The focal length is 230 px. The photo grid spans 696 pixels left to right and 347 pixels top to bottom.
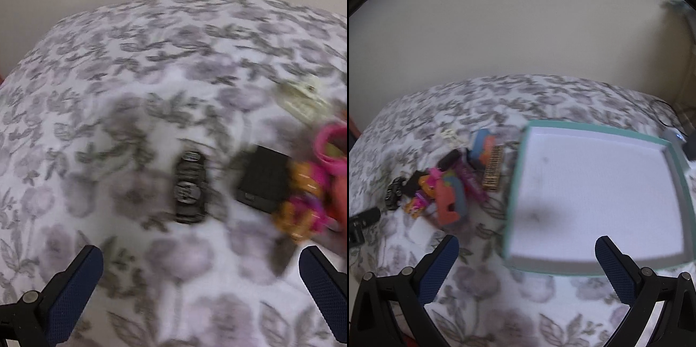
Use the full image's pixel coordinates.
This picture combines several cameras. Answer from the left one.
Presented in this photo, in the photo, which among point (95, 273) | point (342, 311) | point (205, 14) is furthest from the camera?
point (205, 14)

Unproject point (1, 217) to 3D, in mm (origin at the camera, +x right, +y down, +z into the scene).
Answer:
(-268, 64, 282)

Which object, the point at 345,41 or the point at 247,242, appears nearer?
the point at 247,242

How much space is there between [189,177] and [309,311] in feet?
0.543

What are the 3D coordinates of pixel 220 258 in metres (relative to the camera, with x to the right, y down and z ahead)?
(0.041, 0.076, 0.195)

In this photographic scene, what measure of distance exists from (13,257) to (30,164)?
138 millimetres

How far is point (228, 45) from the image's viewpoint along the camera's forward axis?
0.312 metres

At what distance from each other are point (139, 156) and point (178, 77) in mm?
125

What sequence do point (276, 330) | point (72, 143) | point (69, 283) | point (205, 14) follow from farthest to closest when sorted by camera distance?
point (205, 14) → point (72, 143) → point (276, 330) → point (69, 283)

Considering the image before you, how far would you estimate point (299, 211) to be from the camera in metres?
0.160

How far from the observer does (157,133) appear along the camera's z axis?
0.881ft

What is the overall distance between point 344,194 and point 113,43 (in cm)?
44.5

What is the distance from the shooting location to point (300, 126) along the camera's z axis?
230mm

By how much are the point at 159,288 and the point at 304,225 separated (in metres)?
0.138

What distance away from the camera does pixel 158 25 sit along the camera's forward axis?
38.4 cm

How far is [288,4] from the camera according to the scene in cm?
34.6

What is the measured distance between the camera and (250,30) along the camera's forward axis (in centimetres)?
32.4

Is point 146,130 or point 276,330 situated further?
point 146,130

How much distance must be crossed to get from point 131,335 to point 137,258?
0.078 metres

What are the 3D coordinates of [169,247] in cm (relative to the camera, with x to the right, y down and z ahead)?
(-0.5, 7.0, 21.0)

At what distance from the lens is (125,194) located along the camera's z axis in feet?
0.802

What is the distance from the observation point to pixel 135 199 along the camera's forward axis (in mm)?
239
